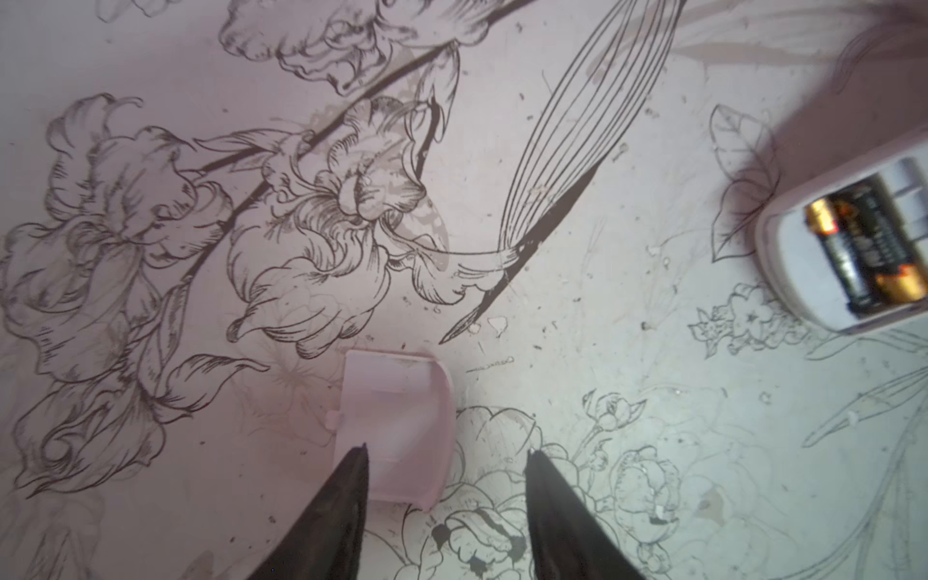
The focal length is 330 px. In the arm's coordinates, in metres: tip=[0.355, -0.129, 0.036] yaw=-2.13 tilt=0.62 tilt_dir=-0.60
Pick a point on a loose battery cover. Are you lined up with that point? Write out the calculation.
Loose battery cover: pixel (402, 416)
Going straight down, the gripper lands at: (440, 439)
Offset right in the picture ≈ -0.014 m
Offset up in the picture ≈ 0.009 m
Picture right, in the arm's axes = (cos(yaw), sin(yaw)) = (cos(-2.13), sin(-2.13)) = (-0.531, -0.848)
Picture up, in the arm's axes = (-sin(yaw), cos(yaw)) = (0.848, -0.531)
Move = offset right × picture right + offset up × picture up = -0.014 × (-0.531, -0.848) + 0.009 × (0.848, -0.531) = (0.015, 0.007) m
Target = tip + move = (0.355, -0.129) + (0.015, 0.007) = (0.370, -0.122) m
Length of the move = √(0.015² + 0.007²) = 0.017 m
Lined up (within 0.02 m)? 0.017 < 0.02, so yes
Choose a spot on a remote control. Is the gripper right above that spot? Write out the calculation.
Remote control: pixel (793, 271)
Going straight down, the gripper lands at: (440, 439)
Offset right in the picture ≈ 0.131 m
Offset up in the picture ≈ 0.058 m
Picture right, in the arm's axes = (cos(yaw), sin(yaw)) = (cos(-2.13), sin(-2.13)) = (-0.531, -0.848)
Picture up, in the arm's axes = (-sin(yaw), cos(yaw)) = (0.848, -0.531)
Move = offset right × picture right + offset up × picture up = 0.131 × (-0.531, -0.848) + 0.058 × (0.848, -0.531) = (-0.020, -0.142) m
Target = tip + move = (0.355, -0.129) + (-0.020, -0.142) = (0.335, -0.271) m
Length of the move = √((-0.020)² + (-0.142)²) = 0.143 m
Lined up (within 0.02 m)? 0.143 ≥ 0.02, so no
